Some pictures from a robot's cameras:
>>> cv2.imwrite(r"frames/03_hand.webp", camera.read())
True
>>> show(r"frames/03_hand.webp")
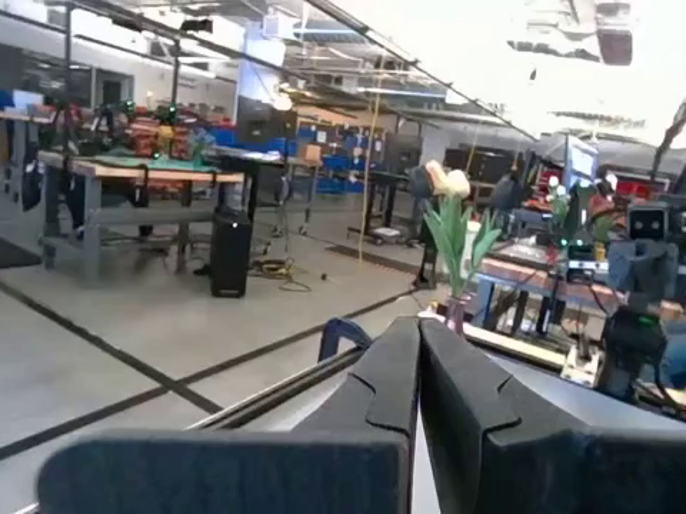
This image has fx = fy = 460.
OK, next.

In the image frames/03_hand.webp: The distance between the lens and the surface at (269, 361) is 2.63 metres.
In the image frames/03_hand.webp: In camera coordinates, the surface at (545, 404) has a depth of 0.06 metres.
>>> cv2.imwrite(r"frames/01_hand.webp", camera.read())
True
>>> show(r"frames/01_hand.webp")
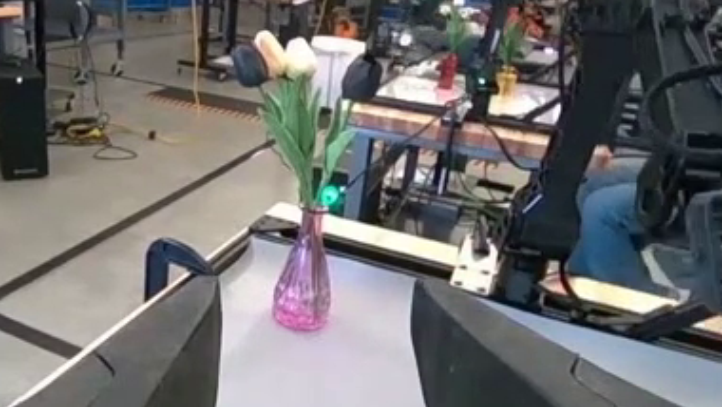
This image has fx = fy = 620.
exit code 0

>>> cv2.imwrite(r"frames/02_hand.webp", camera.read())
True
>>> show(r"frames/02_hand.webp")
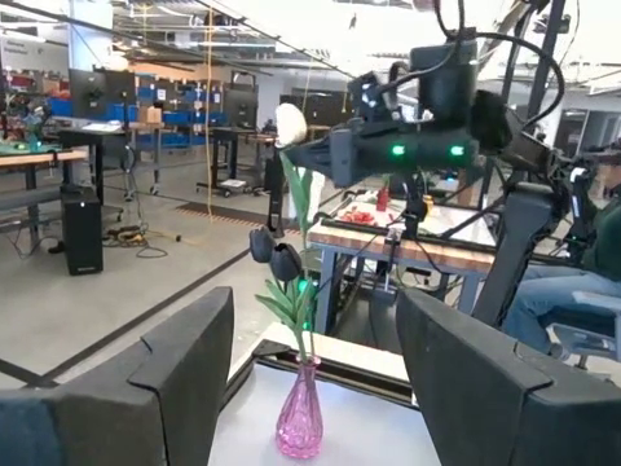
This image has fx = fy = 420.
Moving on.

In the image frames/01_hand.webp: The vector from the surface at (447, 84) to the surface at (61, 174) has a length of 2.30 metres.
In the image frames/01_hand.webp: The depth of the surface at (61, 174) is 3.34 metres.
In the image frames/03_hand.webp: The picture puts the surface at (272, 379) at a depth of 2.43 metres.
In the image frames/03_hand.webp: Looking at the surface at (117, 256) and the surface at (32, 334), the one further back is the surface at (117, 256).
